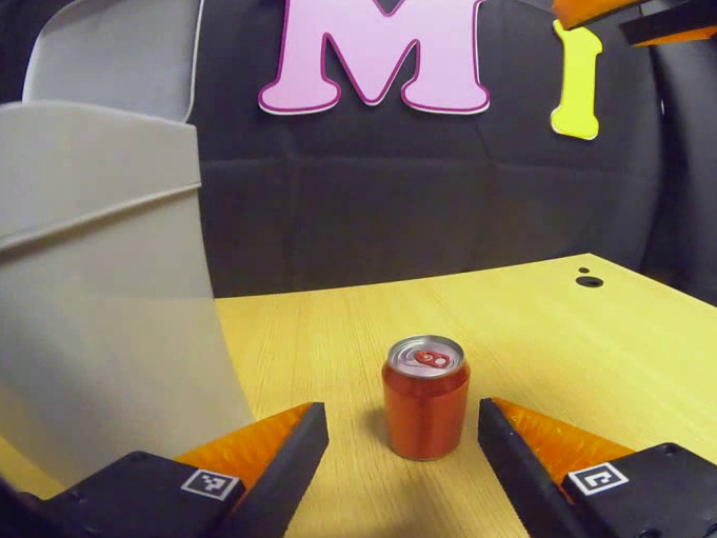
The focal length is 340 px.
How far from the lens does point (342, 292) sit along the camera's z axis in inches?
22.65

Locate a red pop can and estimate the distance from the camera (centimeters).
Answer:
(425, 400), 20.5 centimeters

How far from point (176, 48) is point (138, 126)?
0.387 feet

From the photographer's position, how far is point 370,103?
1.415 feet

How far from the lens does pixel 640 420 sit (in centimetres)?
22.0

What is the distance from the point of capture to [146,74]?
0.176 metres

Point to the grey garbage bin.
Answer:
(63, 284)

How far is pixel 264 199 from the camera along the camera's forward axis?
19.26 inches

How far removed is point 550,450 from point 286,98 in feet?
1.647

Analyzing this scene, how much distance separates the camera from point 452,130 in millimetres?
466

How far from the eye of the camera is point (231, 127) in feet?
1.380

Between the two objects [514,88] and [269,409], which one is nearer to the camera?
[269,409]

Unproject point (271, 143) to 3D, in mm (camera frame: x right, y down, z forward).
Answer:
(-131, -202, 446)

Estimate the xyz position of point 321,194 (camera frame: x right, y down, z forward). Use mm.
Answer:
(-58, -128, 498)

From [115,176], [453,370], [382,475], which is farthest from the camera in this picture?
[382,475]

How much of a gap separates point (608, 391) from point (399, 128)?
1.601 ft

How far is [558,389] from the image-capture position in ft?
0.990

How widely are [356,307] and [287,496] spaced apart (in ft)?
1.427

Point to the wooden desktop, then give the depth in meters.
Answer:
[653,347], 0.317 meters

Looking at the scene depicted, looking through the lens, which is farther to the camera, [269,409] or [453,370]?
[269,409]
